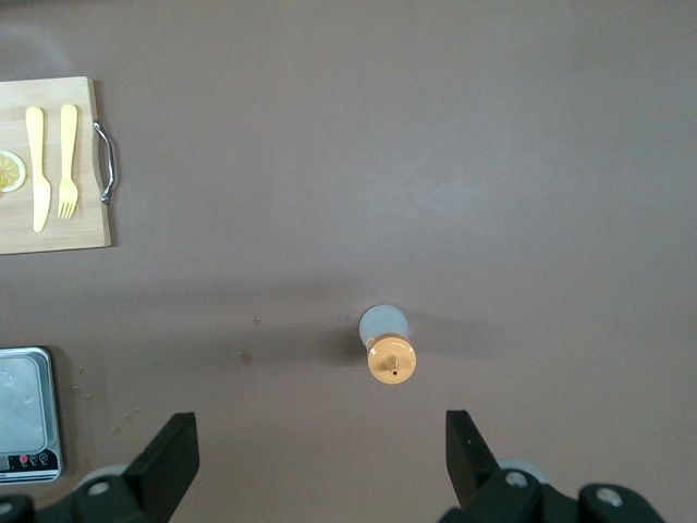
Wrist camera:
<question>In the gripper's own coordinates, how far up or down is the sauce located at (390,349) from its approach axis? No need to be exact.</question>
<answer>3 inches down</answer>
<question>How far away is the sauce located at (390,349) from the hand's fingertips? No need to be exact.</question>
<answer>12 inches</answer>
